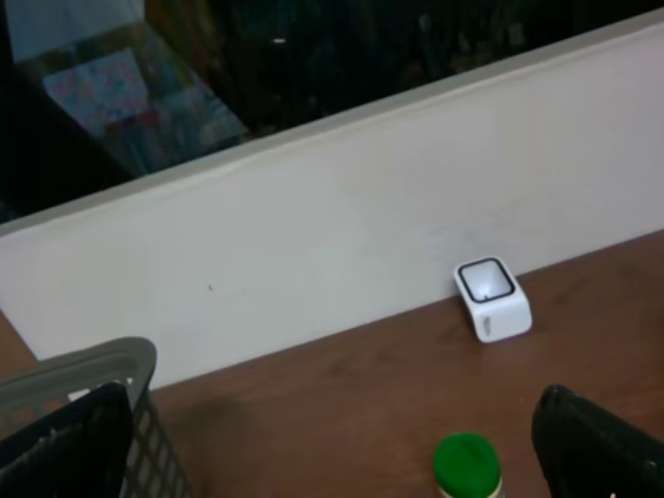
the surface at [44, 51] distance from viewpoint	644 millimetres
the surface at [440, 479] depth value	449 millimetres
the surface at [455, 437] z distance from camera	476 millimetres
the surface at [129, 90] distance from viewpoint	678 millimetres
